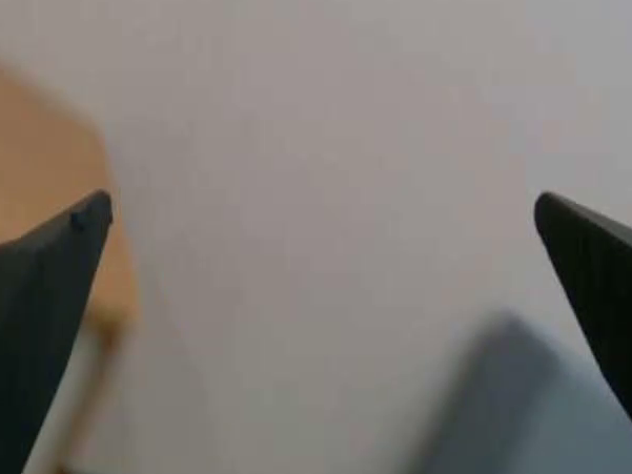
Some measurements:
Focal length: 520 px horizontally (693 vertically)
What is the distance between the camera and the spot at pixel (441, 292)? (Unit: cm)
Its depth is about 104.3 cm.
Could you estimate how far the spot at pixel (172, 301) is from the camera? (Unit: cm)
Its depth is about 77.0 cm.
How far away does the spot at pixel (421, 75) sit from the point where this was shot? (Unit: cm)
Depth: 83.1 cm.
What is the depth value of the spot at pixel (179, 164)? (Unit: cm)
69.5 cm or so.
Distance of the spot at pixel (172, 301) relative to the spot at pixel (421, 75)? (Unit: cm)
They're about 47.1 cm apart.
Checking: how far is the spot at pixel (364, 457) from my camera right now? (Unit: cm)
Approximately 112.4 cm.
